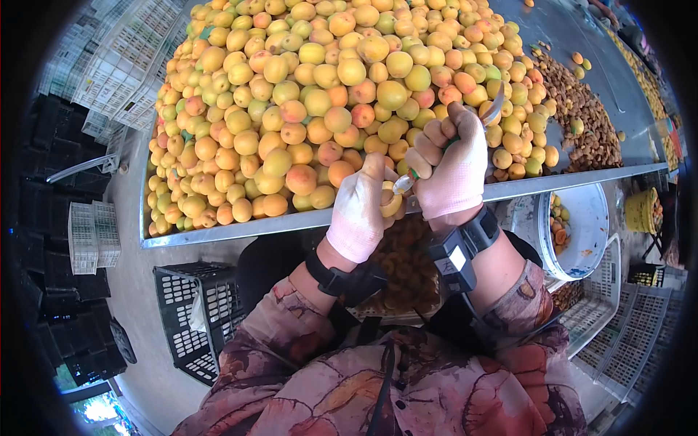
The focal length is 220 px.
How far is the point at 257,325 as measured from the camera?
24.6 centimetres

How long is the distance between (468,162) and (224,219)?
14.99 inches

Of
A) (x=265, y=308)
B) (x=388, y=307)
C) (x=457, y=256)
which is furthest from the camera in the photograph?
(x=388, y=307)

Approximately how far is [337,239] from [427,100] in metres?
0.27

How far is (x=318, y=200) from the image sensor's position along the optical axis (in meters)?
0.32

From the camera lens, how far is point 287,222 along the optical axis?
0.34 m

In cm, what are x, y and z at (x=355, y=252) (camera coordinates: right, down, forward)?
(0.3, 4.1, 24.1)

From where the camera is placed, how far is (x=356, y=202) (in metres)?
0.23

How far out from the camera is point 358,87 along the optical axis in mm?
299

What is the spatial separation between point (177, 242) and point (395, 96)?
1.658 feet

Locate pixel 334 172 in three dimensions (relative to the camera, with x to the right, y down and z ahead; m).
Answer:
(-0.027, -0.062, 0.325)

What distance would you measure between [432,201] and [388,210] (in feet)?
0.17

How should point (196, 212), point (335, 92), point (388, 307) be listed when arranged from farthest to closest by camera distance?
point (388, 307) → point (196, 212) → point (335, 92)

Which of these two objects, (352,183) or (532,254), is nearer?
(352,183)

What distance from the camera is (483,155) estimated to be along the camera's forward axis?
0.20 meters

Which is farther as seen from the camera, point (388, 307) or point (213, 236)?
point (388, 307)

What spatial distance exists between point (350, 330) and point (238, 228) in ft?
0.87

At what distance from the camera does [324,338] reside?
0.28m

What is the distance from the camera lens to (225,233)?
358mm

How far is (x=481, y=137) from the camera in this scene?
189mm

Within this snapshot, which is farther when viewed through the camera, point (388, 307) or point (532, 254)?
point (388, 307)

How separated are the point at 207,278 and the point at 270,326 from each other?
1.727ft

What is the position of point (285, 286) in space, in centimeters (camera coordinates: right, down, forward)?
(-8.5, 9.1, 26.3)
